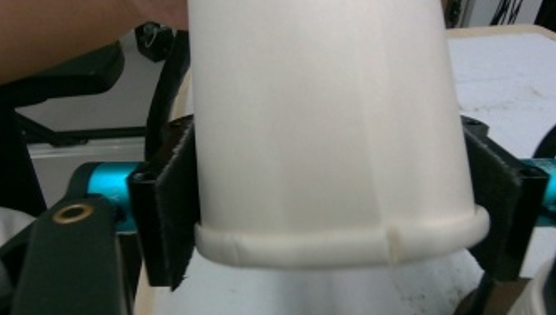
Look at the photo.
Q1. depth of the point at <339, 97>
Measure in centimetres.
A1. about 7.3 centimetres

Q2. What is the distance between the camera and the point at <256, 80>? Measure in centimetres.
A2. about 7.6 centimetres

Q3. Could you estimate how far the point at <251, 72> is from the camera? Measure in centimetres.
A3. about 7.6 centimetres

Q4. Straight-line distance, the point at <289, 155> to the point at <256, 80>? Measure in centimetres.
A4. about 1.7 centimetres

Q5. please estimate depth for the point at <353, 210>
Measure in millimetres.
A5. about 73 millimetres

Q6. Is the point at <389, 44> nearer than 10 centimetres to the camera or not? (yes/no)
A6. yes

